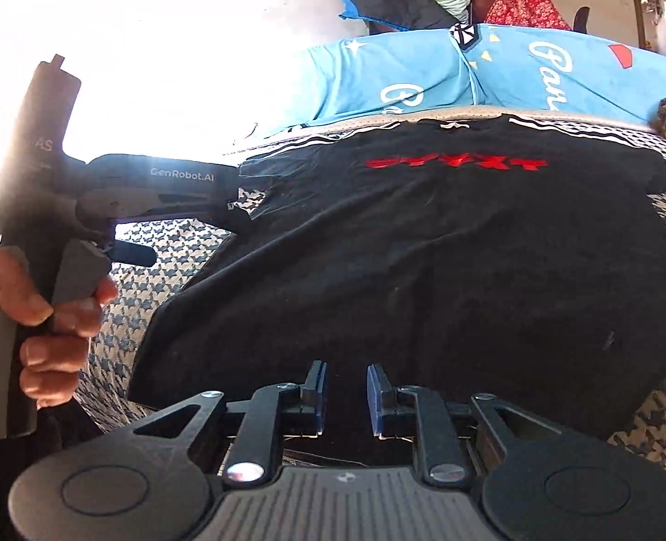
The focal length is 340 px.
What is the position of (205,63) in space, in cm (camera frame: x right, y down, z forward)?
(-41.4, -67.2, 91.8)

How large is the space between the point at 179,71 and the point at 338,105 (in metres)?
0.631

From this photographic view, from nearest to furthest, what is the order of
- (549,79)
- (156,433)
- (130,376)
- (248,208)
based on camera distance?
1. (156,433)
2. (130,376)
3. (248,208)
4. (549,79)

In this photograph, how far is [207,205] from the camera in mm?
181

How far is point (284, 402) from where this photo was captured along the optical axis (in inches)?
3.51

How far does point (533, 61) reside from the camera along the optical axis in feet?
1.472

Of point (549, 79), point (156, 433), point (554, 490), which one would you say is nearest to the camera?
point (554, 490)

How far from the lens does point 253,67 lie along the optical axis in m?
0.608

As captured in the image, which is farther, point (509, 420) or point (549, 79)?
point (549, 79)

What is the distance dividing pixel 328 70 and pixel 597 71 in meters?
0.509

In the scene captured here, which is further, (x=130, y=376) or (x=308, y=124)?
(x=308, y=124)

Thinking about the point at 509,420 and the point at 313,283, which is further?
the point at 313,283

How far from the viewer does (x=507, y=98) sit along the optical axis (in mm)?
491

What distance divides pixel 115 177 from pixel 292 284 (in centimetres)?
14.1

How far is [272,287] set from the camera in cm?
24.6

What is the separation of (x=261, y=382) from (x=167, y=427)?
0.119 meters

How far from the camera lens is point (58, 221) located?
0.444ft

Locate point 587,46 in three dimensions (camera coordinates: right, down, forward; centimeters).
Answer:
(46.0, -42.5, 40.2)

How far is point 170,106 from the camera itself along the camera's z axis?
86.0 centimetres

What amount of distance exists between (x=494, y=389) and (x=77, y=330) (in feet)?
0.692

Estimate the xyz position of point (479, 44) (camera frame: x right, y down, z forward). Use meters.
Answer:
(0.251, -0.402, 0.472)

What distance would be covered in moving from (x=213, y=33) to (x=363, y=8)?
0.592 meters

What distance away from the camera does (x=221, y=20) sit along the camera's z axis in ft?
2.986
